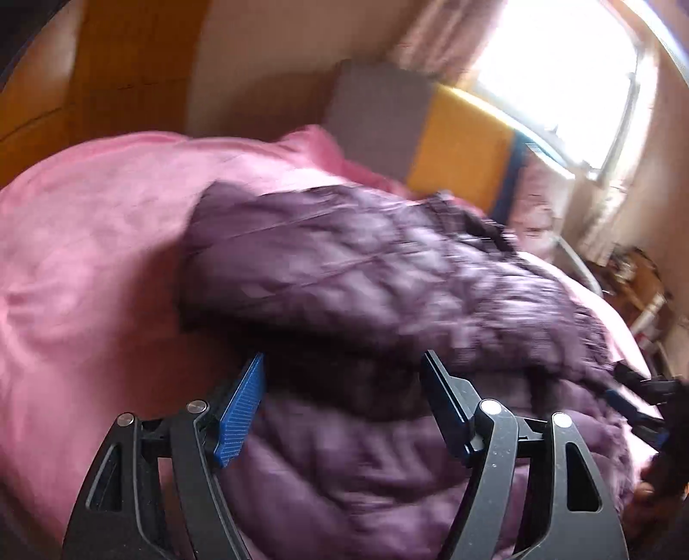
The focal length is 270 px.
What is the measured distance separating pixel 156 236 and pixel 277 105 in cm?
115.4

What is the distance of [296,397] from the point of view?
0.418 ft

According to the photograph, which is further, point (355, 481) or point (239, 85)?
point (239, 85)

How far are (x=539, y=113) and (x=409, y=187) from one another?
102.0cm

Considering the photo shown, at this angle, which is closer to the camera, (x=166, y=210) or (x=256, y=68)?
(x=166, y=210)

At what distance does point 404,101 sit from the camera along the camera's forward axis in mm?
791

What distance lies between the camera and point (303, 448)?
10.7 cm

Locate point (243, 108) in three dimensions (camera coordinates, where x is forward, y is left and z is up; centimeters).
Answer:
(103.4, 49.7, 89.3)

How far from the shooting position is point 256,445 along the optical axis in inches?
4.05

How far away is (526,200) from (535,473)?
1125mm

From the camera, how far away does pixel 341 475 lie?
0.101 meters

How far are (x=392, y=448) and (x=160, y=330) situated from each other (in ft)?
0.531

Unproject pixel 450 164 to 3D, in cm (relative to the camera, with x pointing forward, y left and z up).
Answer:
(88.9, -41.8, 47.9)

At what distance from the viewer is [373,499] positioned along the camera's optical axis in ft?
0.310

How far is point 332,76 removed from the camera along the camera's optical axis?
91.9cm

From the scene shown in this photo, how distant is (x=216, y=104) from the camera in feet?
3.341

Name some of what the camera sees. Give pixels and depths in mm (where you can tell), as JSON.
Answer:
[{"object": "headboard", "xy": [457, 155], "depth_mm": 870}, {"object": "purple jacket", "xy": [388, 280]}]

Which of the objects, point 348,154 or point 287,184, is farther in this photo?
point 348,154
